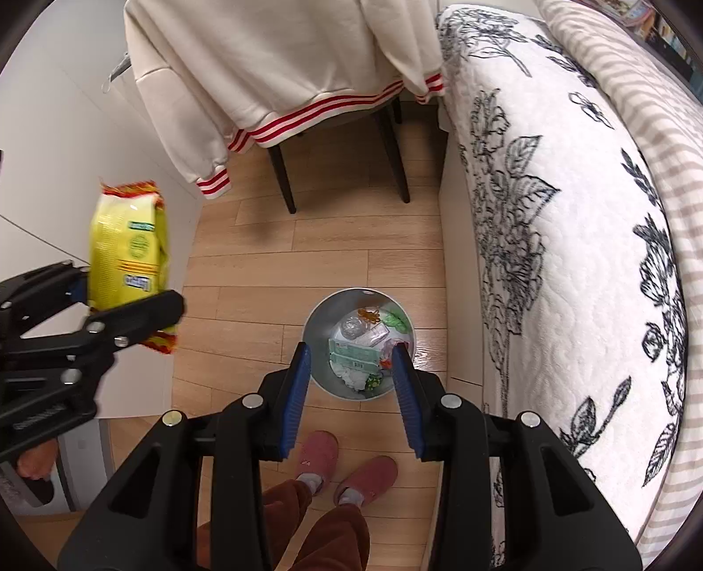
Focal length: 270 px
Comparing the spot at (172, 212) and the spot at (465, 421), the smaller distance from the camera belongs to the spot at (465, 421).
The picture puts the spot at (170, 143) at a depth of 363 millimetres.
The estimated distance from the spot at (170, 143) to the spot at (378, 245) is 658 millimetres.
Looking through the camera, the spot at (378, 245) is about 858 millimetres away.
The 3D distance between the spot at (299, 501) and the spot at (502, 444) comes to 679 millimetres.
The vector from the spot at (297, 504) to the spot at (172, 212) has a length of 1082 millimetres.
In this image, the depth of the spot at (502, 444) is roughly 64 millimetres.
